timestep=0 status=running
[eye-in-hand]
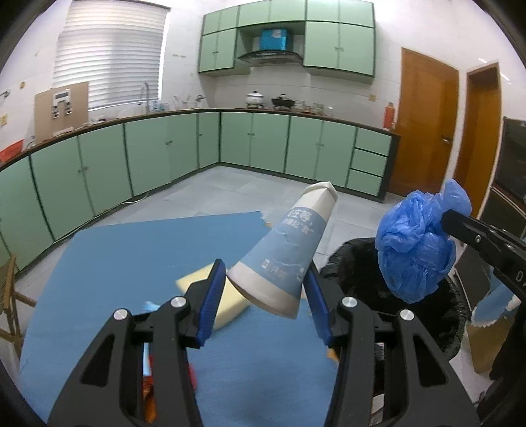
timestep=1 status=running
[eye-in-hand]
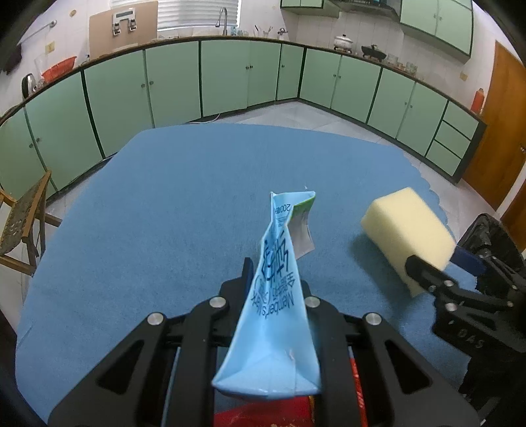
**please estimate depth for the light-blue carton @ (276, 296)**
2.9 inches

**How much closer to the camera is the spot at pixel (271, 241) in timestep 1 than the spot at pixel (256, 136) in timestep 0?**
85.8 inches

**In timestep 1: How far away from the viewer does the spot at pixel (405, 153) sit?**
62.7 inches

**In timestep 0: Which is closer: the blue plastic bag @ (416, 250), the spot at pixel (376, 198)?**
the blue plastic bag @ (416, 250)

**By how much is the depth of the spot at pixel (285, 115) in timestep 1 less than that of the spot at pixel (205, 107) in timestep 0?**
34.2 inches

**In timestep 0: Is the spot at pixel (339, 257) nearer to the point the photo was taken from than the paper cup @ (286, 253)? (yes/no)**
no

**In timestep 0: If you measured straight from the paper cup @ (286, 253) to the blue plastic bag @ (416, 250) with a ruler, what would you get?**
4.1 inches

